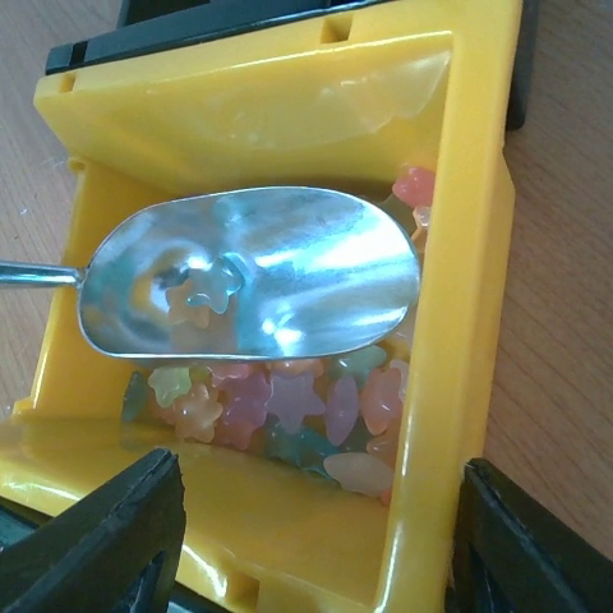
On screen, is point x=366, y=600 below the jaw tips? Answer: yes
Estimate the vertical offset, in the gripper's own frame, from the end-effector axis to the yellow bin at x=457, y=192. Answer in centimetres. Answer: up by 5
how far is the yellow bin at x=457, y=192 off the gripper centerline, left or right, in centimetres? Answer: right by 2
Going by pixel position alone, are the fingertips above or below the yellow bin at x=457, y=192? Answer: below
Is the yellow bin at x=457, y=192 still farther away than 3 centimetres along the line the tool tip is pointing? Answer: no
